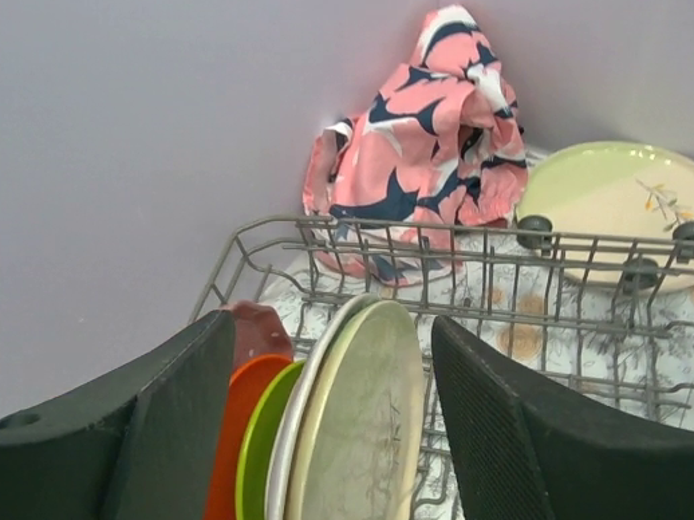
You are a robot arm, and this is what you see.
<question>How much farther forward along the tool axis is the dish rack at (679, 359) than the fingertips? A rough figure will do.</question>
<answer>Around 140 millimeters</answer>
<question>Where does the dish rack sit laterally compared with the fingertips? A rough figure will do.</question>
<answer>Right: 297 millimeters</answer>
